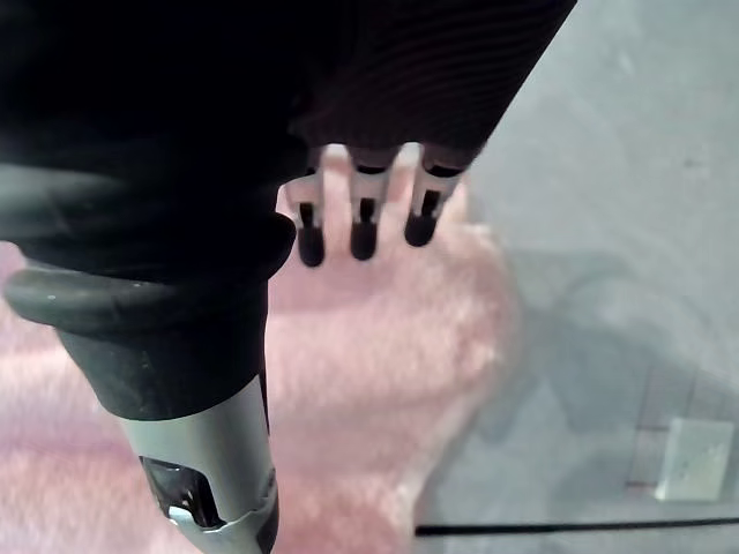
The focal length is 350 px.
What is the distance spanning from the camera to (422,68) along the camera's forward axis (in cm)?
6.4

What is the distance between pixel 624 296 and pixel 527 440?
0.517 feet

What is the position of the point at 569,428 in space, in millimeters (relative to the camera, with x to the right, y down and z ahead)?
(190, 125, 317)

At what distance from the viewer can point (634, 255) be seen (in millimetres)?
319

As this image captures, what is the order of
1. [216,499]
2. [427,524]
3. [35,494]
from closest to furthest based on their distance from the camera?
1. [216,499]
2. [35,494]
3. [427,524]

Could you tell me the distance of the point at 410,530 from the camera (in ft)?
0.963

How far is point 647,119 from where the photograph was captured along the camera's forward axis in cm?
31.6

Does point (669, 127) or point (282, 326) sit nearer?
point (282, 326)

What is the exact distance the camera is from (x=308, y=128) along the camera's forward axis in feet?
0.203

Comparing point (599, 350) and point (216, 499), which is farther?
point (599, 350)

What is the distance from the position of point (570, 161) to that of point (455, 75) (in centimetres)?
29.6

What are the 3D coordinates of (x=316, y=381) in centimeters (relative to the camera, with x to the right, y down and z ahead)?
(-3.3, 7.2, 27.4)

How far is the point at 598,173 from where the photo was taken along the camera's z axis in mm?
309

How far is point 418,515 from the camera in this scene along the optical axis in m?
0.295

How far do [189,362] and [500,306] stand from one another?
0.920ft

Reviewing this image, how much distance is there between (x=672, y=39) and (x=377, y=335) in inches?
15.23

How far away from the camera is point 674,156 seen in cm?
32.2

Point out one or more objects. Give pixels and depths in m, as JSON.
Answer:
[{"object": "towel", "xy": [381, 336], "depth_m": 0.282}]
